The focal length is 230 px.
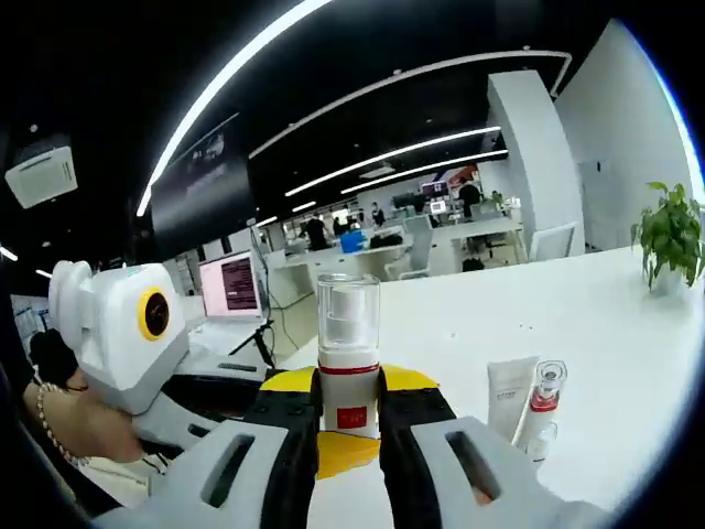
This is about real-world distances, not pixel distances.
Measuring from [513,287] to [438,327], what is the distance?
380 mm

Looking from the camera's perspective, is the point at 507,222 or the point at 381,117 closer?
the point at 507,222

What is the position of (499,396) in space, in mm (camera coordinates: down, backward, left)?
(146, -190, -168)

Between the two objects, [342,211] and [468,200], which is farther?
[342,211]

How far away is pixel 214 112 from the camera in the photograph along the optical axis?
1.956 meters

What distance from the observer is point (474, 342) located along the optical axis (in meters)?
0.522

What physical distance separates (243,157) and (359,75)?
2493 millimetres

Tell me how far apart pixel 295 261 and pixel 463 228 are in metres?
2.489

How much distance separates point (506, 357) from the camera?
0.412 meters

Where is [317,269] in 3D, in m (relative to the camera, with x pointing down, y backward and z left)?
(0.052, -3.124, 0.417)

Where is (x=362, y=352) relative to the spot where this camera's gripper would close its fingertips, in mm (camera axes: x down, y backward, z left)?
(-18, 31, 5)

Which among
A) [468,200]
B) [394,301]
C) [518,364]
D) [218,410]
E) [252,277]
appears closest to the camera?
[218,410]

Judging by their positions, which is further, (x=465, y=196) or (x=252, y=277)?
(x=465, y=196)

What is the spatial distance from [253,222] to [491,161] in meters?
5.896

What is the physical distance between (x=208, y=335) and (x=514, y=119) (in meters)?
3.258

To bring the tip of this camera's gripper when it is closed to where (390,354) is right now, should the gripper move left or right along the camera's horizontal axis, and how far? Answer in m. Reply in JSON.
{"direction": "right", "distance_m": 0.102}

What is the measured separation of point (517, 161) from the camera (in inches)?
81.82

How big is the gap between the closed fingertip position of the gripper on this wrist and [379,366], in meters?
0.022

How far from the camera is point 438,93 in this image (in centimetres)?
261.1

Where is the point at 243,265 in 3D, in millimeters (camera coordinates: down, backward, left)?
(-2, -721, 348)

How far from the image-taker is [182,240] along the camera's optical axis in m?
0.678

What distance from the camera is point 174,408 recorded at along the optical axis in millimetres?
79

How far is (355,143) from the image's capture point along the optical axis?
13.279 ft

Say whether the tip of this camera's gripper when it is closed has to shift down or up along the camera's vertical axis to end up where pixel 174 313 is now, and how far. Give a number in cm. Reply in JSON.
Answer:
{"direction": "up", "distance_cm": 2.6}

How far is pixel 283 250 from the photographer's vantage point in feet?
12.901

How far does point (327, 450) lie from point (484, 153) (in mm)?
6160

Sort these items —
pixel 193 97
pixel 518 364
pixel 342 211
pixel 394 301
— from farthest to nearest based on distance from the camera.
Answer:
pixel 342 211, pixel 193 97, pixel 394 301, pixel 518 364
